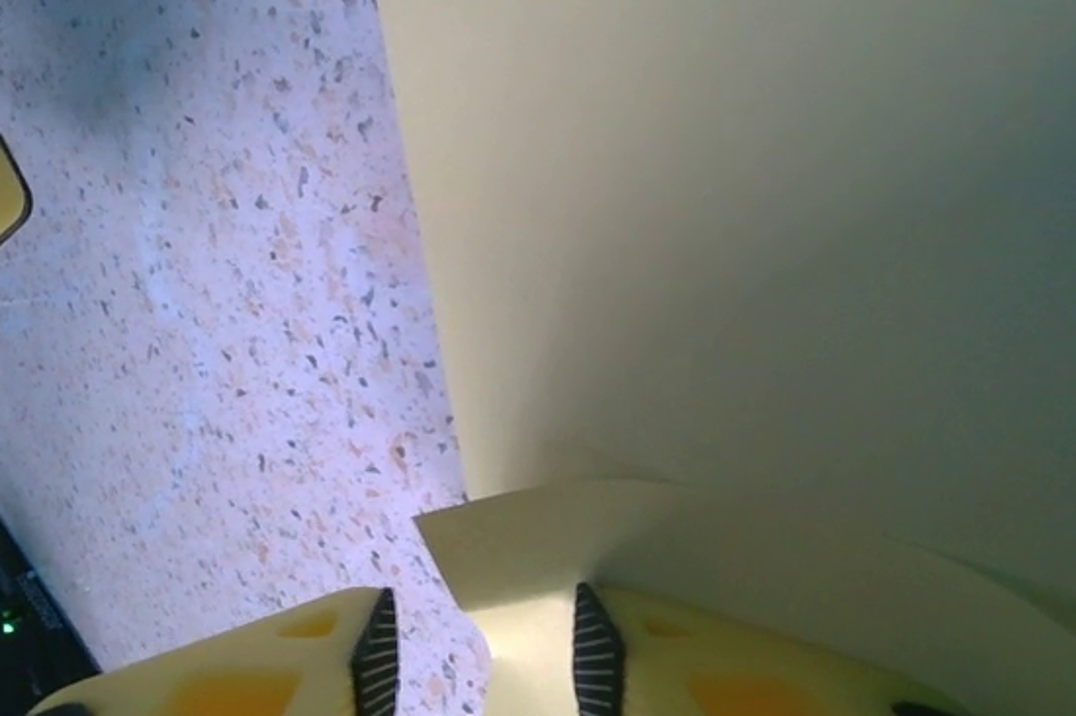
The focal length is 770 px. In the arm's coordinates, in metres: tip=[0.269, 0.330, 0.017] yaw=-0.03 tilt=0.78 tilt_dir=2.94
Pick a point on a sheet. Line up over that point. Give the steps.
Sheet: pixel (748, 198)
Where the gripper would land: (499, 618)
Offset right in the image ≈ 0.023 m
Offset up in the image ≈ 0.054 m
Image right, in the arm's axes = (cos(yaw), sin(yaw)) = (cos(-0.03), sin(-0.03)) = (1.000, -0.030)
Image up, in the arm's axes = (-sin(yaw), cos(yaw)) = (0.030, 1.000)
Move = offset right * image right + offset up * image up = 0.023 * (1.000, -0.030) + 0.054 * (0.030, 1.000) = (0.025, 0.053) m
New position = tip + move = (0.269, 0.330) + (0.025, 0.053) = (0.294, 0.383) m
Length of the move = sqrt(0.025^2 + 0.053^2) = 0.059 m
Lined up before the move (within 0.02 m)? 0.059 >= 0.02, so no
